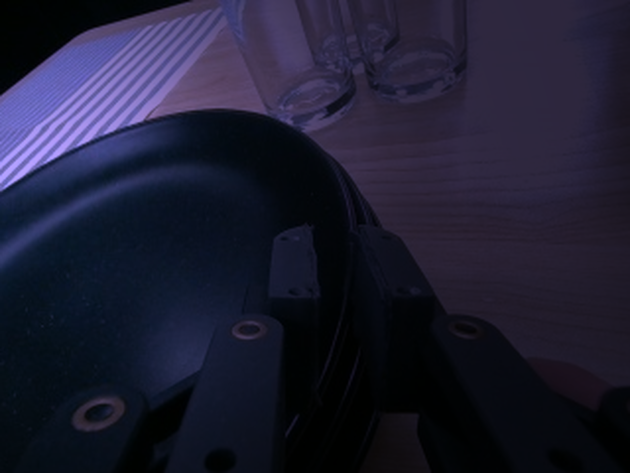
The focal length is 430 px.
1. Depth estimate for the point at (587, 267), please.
5.8 in.
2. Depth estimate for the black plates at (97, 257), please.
7.5 in.
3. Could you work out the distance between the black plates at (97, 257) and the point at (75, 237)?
0.9 in.
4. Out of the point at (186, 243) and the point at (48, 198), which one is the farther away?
The point at (48, 198).
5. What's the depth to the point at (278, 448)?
1.9 in.
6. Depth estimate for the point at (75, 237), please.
8.0 in.
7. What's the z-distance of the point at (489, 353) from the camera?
2.6 in.
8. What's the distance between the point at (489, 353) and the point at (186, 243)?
5.6 in.
